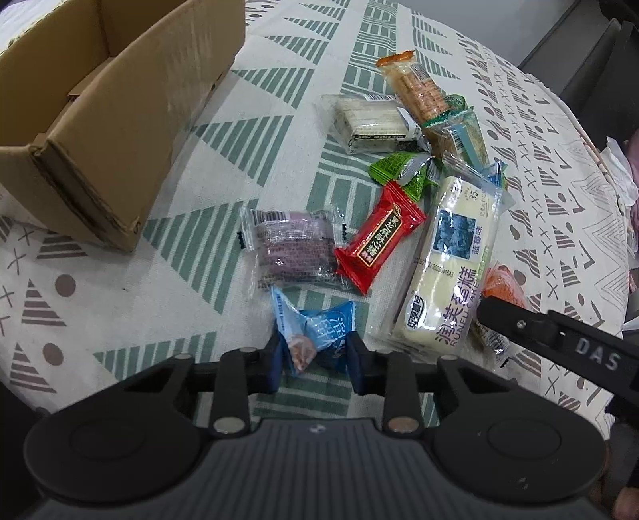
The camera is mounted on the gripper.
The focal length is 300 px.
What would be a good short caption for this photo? Gripper reaching for packaged snacks
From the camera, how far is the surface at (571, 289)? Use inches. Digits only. 9
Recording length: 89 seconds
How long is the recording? The recording is 89 seconds long.
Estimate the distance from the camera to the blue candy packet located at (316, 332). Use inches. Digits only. 5
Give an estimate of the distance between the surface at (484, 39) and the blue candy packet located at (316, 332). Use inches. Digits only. 65
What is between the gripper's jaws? A small blue packet
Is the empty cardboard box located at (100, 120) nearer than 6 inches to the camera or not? Yes.
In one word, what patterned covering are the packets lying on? Tablecloth
